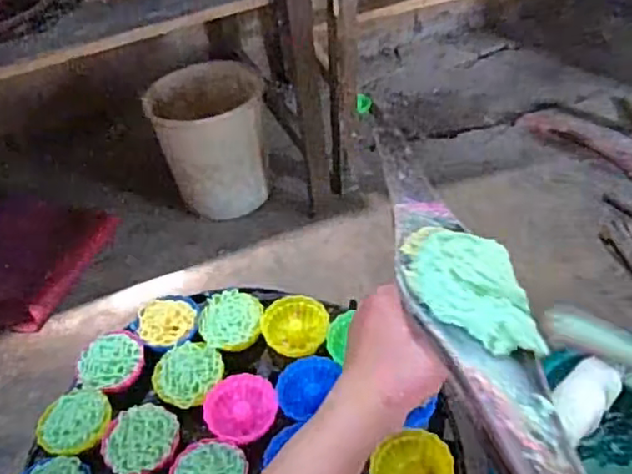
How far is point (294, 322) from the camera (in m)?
0.60
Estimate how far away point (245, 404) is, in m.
0.54
